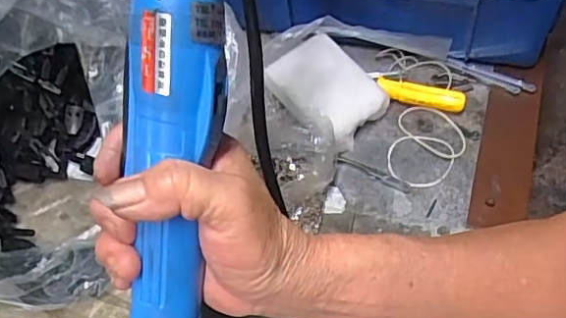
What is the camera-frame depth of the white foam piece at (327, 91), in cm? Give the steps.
Edge pixels: (267, 65), (350, 147)
Real span parallel to the image plane ≈ 9.0 cm
Span in pixels = √((350 - 267)² + (147 - 65)²) = 117 px
Focal length ≈ 570 px
Depth = focal length × real span / span in pixels = 570 × 9.0 / 117 = 43.8 cm
